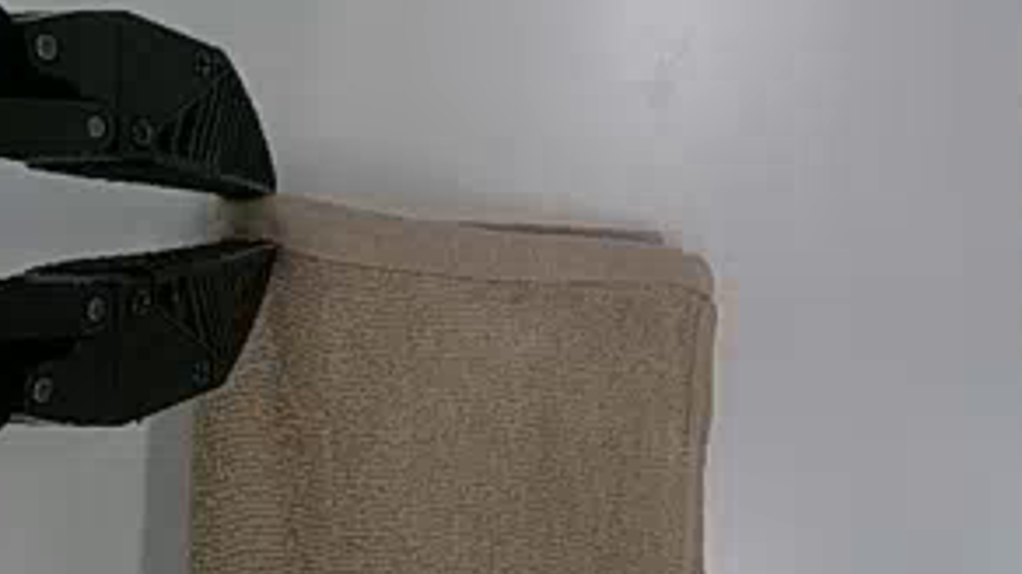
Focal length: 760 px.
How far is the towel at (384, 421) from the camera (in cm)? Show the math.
Actual span ≈ 16.7 cm
Endpoints: (198, 416), (708, 432)
Span in pixels = √((708 - 198)² + (432 - 416)²) = 510 px
Distance = focal length × actual span / span in pixels = 760 × 16.7 / 510 = 24.9 cm
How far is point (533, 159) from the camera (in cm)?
26.1
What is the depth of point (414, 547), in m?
0.224
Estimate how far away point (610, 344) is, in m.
0.257
